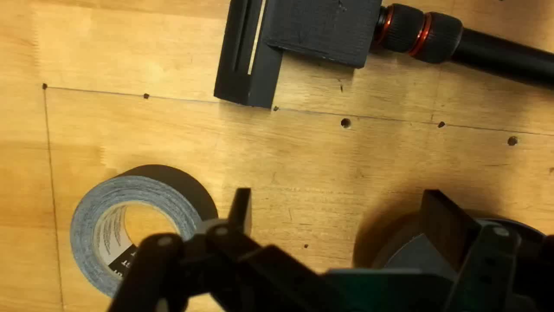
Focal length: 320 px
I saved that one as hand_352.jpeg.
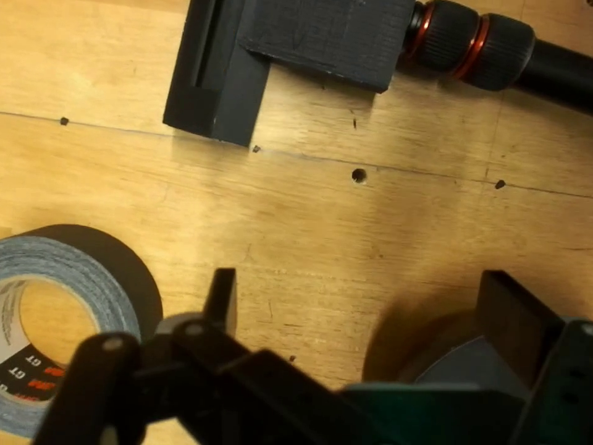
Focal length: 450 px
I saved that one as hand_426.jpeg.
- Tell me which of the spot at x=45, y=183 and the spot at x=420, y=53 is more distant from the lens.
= spot at x=45, y=183
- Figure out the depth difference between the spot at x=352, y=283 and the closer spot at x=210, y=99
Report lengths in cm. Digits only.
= 6.7
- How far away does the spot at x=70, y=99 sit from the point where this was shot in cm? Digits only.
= 29.0
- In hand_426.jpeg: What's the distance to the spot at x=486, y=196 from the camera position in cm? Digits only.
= 30.2
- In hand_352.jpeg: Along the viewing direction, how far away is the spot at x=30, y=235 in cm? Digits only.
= 34.7
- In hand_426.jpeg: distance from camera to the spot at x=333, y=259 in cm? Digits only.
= 30.8
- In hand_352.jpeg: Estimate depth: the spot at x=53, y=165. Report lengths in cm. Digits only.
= 33.0
